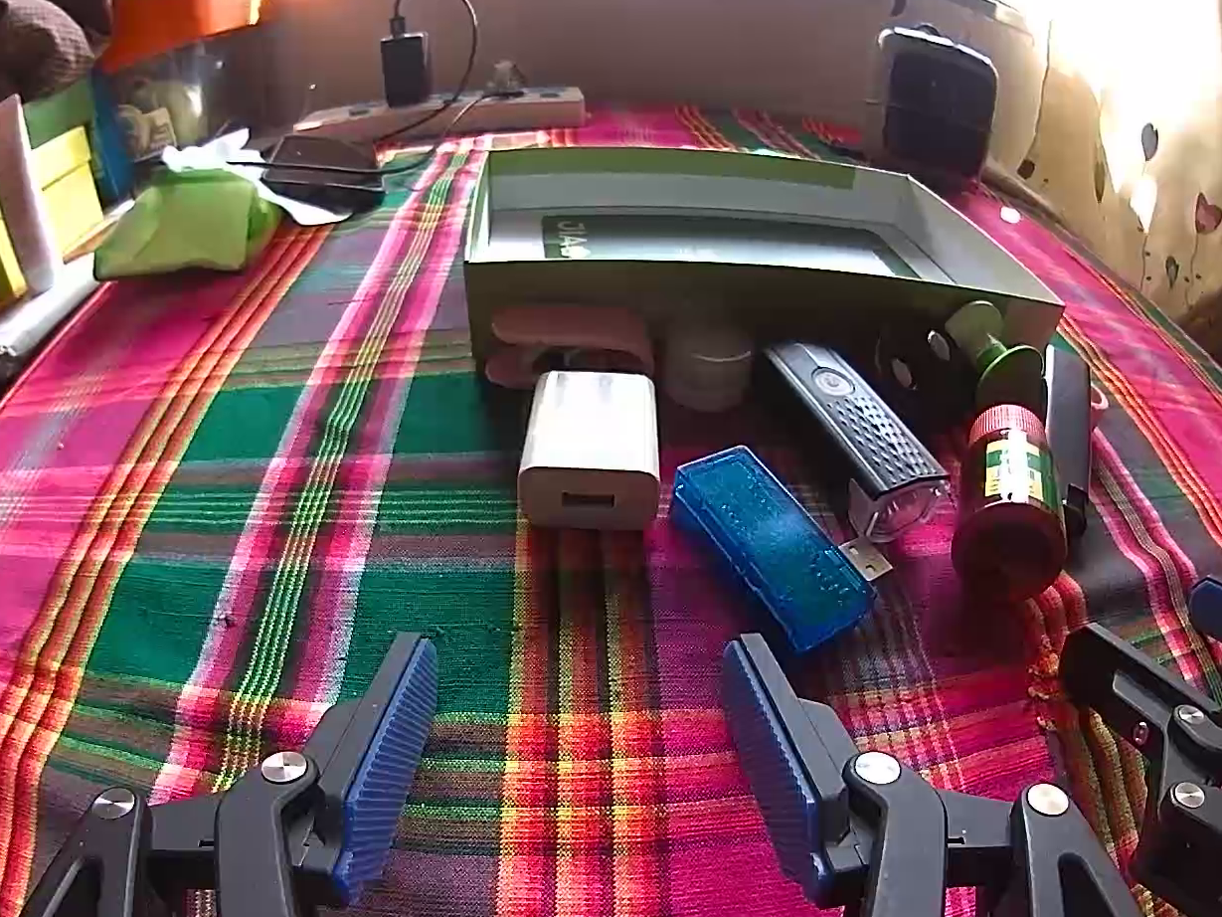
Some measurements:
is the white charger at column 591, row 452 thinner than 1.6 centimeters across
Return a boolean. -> False
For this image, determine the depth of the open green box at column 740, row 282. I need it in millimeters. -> 180 millimeters
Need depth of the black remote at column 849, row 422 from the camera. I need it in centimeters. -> 14.9 centimeters
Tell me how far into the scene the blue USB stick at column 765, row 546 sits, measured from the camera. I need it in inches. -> 5.2 inches
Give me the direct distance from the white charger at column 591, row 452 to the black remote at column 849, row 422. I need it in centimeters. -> 6.9 centimeters
